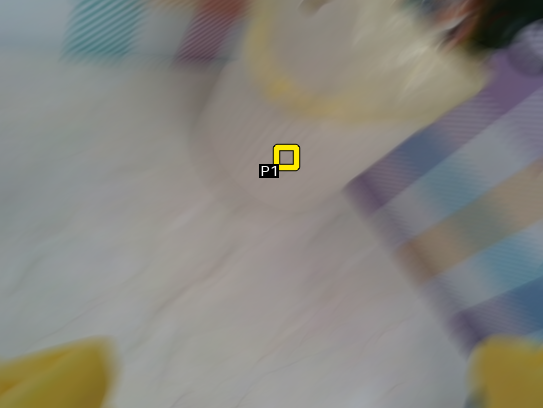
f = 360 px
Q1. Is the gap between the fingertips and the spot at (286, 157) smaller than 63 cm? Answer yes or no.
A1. Yes

